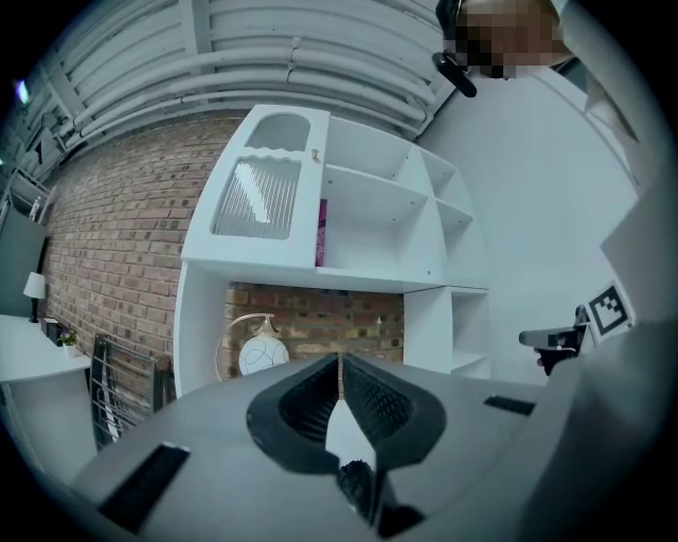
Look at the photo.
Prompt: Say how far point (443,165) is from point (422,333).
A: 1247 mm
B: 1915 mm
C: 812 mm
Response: C

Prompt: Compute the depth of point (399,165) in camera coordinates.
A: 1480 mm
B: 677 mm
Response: B

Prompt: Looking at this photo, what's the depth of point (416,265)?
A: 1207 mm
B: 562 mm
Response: B

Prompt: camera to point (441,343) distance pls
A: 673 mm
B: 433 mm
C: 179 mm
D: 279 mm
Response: B

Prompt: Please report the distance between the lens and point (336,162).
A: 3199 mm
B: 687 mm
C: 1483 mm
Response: B

